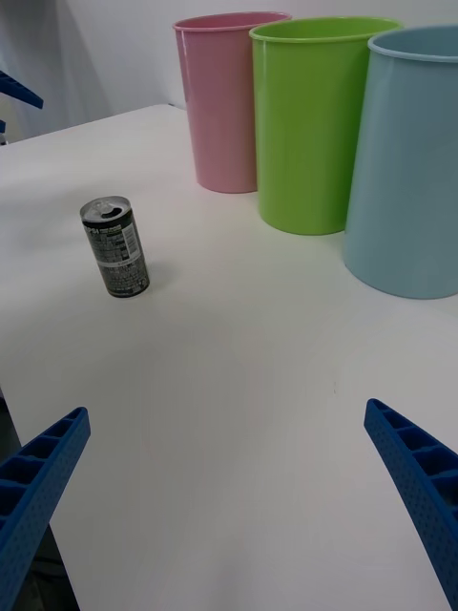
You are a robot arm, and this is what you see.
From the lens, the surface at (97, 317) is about 39.8 cm away.
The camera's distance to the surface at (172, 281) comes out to 44.0 cm.
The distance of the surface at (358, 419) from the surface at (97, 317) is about 27.3 cm.
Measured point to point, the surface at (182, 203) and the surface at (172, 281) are 19.5 cm apart.
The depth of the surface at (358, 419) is 29.4 cm.
